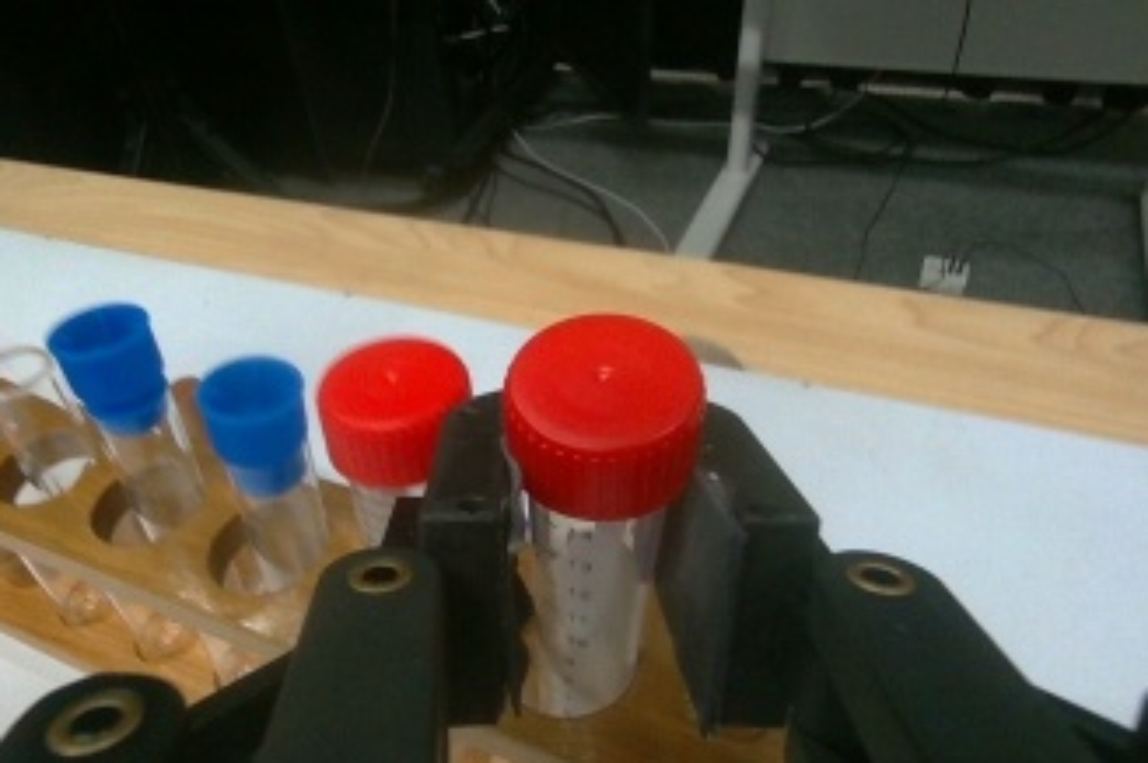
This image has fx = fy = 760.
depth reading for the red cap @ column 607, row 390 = 76 millimetres
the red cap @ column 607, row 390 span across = 19 millimetres
